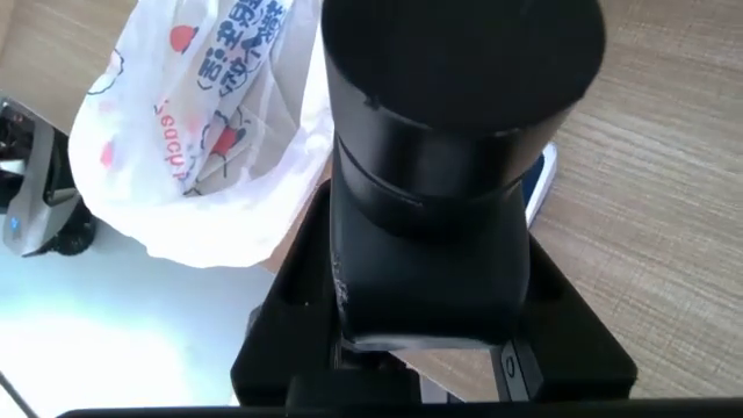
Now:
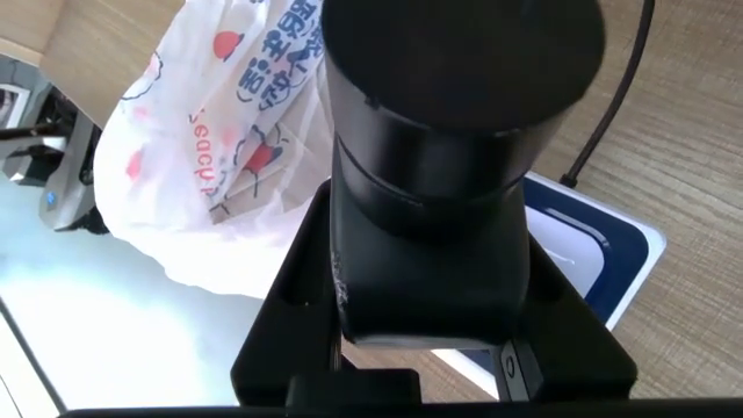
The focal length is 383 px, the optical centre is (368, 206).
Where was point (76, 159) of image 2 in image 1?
[37, 181]
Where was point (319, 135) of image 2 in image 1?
[278, 112]
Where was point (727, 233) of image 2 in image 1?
[618, 150]
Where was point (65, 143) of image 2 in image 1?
[23, 166]
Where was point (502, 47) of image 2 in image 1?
on the gripper
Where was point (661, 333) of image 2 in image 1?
[577, 239]
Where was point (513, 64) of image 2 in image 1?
on the gripper
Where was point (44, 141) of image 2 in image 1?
[1, 165]
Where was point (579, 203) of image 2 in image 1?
hidden
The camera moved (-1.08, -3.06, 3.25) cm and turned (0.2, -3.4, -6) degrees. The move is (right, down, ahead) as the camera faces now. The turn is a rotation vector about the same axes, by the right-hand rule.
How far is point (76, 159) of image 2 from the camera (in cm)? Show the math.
Same point in image 1: (37, 181)
Lens distortion: small
Corrected for the turn = (37, 181) rotated by (-0.2, 3.4, 6) degrees = (79, 152)
Shift in y = 152 - 159 = -7 px, too small to triangulate
Depth by eye ≈ 128.8 cm
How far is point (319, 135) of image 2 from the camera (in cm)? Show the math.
Same point in image 1: (278, 112)
Lens distortion: small
Corrected for the turn = (278, 112) rotated by (-0.2, 3.4, 6) degrees = (312, 107)
Shift in y = 107 - 135 = -28 px
Pixels from centre = 107 - 206 = -99 px
Depth = (focal length * move down - pixels from centre * move ahead) / shift = (383 * (-3.06) - (-99) * 3.25) / (-28) = (-1171.98 - (-321.75)) / (-28) = -850.23 / (-28) = 30.4 cm
